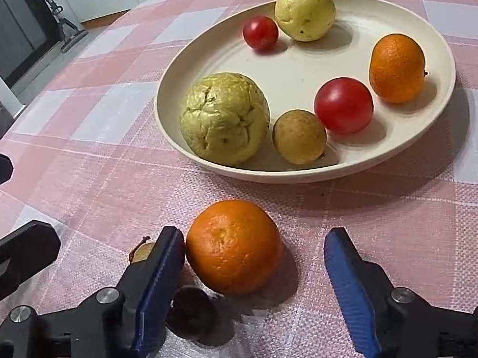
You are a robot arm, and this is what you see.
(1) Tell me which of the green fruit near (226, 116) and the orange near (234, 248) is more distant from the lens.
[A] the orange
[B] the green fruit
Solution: [B] the green fruit
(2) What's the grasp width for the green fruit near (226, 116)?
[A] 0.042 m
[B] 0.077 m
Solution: [A] 0.042 m
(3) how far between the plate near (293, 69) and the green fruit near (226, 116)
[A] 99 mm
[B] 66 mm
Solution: [A] 99 mm
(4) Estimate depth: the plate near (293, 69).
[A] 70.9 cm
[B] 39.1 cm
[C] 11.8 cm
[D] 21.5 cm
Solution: [D] 21.5 cm
